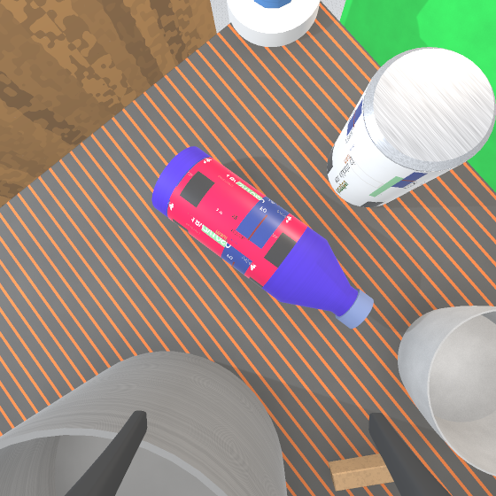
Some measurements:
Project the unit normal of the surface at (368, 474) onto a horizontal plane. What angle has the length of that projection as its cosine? approximately 89°
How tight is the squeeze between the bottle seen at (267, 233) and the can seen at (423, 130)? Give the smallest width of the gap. approximately 4.5 centimeters
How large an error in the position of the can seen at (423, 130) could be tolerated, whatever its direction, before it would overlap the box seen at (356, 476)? approximately 21.5 centimeters
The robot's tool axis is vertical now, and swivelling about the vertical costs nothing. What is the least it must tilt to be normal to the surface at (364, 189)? approximately 90°
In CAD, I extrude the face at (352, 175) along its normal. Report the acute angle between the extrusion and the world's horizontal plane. approximately 0°
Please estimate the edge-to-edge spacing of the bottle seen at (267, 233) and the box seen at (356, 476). approximately 11.8 centimeters
